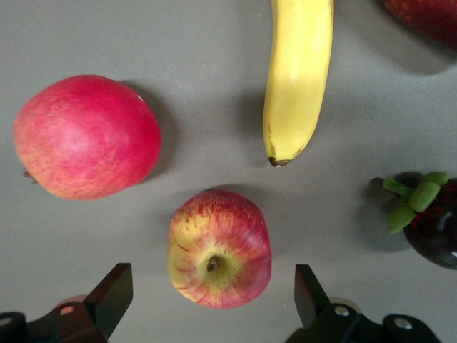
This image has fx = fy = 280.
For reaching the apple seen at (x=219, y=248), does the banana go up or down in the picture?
down
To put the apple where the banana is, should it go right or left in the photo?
right
